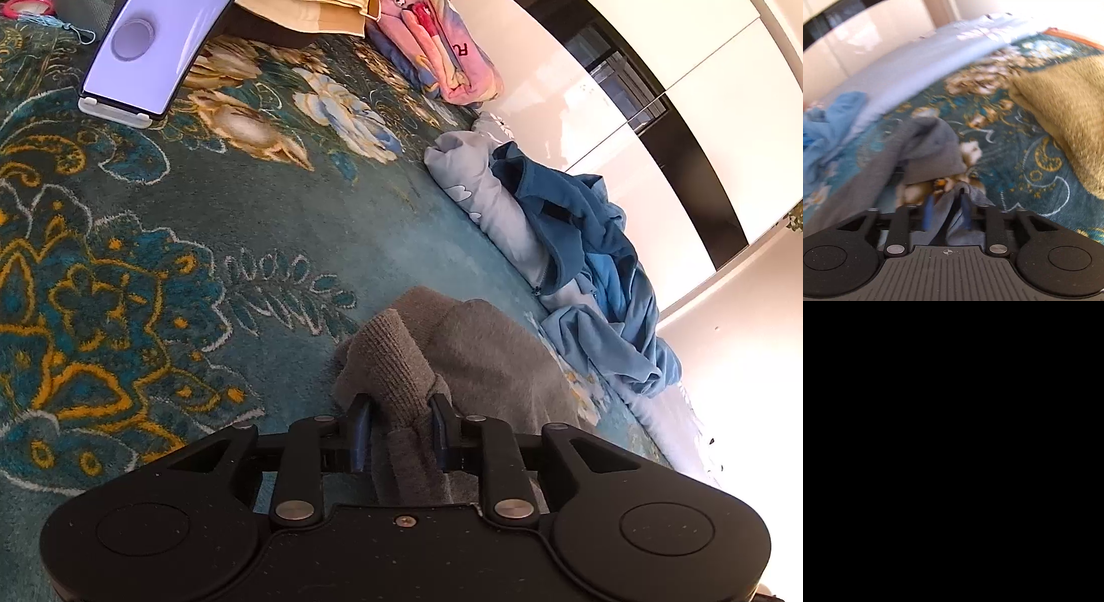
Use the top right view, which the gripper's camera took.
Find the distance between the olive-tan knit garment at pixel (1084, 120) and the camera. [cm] Around 14.4 centimetres.
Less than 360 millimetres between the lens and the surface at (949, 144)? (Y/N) Y
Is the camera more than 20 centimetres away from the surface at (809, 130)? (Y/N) Y
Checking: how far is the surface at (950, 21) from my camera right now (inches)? The camera is 107.9 inches from the surface at (950, 21).
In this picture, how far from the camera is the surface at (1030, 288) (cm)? That's 3.5 centimetres.
